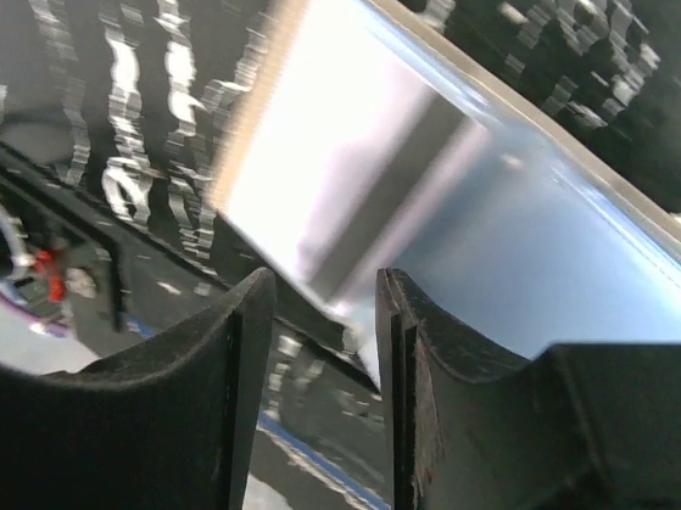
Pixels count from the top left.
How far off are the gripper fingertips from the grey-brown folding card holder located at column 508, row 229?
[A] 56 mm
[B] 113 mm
[A] 56 mm
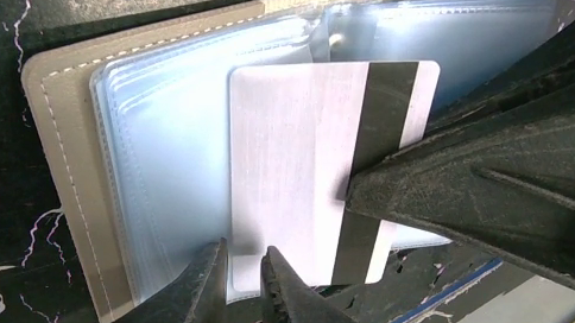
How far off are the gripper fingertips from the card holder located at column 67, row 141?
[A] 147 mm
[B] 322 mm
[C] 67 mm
[C] 67 mm
